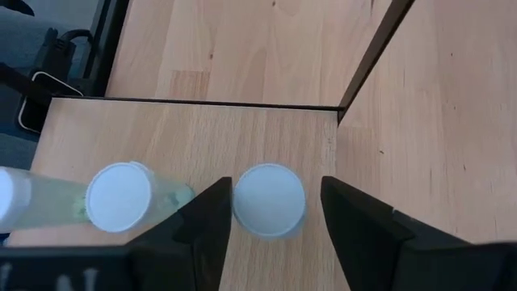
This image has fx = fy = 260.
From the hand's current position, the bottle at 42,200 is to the left.
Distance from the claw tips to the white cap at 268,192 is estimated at 0.6 inches.
